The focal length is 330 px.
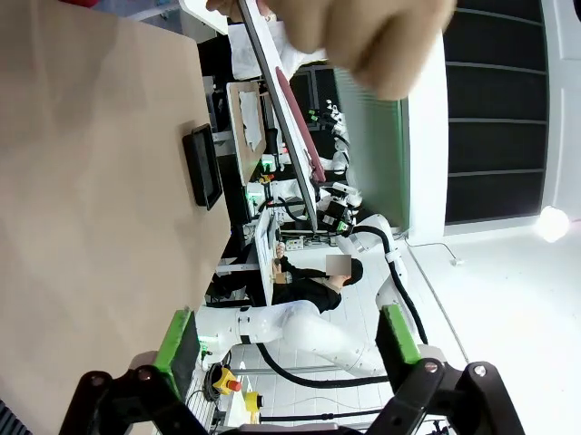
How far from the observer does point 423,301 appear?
369.6cm

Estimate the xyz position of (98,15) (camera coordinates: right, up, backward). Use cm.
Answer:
(-27.2, 29.4, -34.4)

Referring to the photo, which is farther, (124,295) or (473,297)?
(473,297)

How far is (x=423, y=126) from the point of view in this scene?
421.9 cm

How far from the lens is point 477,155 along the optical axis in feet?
14.665

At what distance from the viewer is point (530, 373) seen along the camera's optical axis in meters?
2.301

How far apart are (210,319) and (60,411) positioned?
0.710 metres

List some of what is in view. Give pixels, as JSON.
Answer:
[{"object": "board", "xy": [374, 154]}]

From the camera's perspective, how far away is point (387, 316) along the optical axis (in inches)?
5.31

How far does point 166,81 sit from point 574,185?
5.743m

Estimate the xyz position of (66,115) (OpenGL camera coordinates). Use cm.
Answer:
(-25.8, 12.3, -30.4)

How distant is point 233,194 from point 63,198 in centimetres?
161.5

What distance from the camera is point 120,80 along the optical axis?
42.3 cm

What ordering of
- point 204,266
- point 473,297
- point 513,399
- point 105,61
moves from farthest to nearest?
point 473,297 > point 513,399 > point 204,266 > point 105,61

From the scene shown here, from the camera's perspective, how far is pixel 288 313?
35.90 inches

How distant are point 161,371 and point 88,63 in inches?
16.38

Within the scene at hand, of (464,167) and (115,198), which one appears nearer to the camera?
(115,198)

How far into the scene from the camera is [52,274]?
0.888 ft
